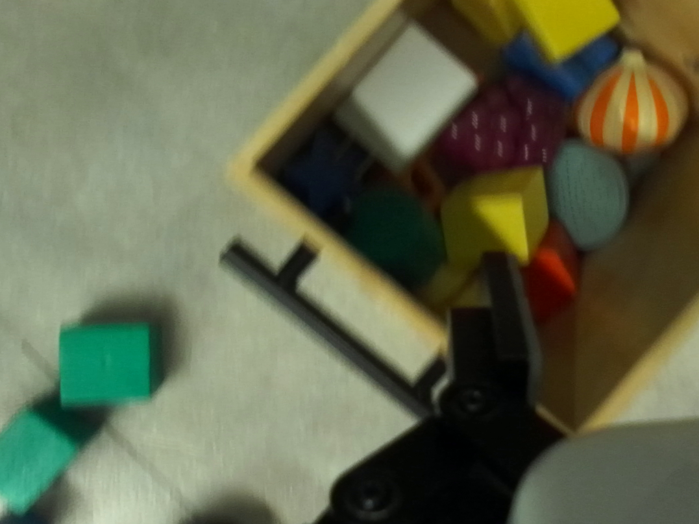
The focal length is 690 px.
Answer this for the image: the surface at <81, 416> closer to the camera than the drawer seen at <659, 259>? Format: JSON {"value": false}
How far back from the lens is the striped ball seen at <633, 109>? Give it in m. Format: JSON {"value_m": 0.316}
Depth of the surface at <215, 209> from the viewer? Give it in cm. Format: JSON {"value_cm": 36.5}
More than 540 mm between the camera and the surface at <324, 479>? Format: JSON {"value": false}
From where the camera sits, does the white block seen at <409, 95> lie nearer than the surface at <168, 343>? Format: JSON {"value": true}
